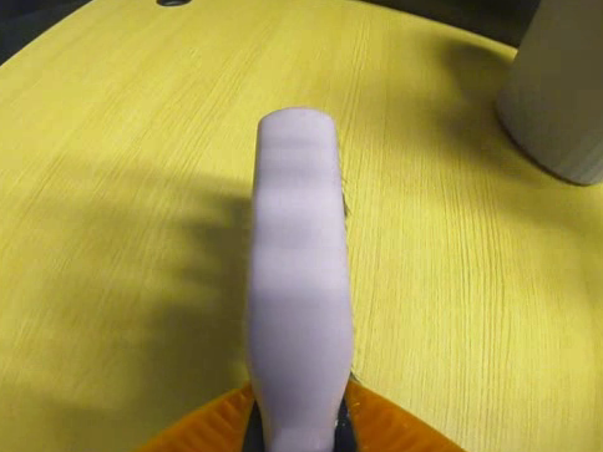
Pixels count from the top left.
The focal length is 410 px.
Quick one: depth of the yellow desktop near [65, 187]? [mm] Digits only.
272
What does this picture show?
A long, pale, smooth object with a rounded end is held between orange fingers above a yellow wood-grain surface.
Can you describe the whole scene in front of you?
A pale, elongated object stands out in the middle of the view, with orange gripper fingers at the bottom on either side of it. Beneath is a yellowish wood-grain tabletop with shadows across it. Part of a pale, rounded item sits at the upper right, and the area beyond the table's edge is dark.
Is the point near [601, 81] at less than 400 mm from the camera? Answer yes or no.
Yes
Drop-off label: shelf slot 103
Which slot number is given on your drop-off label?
Slot 103.
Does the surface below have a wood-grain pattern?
Yes, it has fine wood-grain lines.
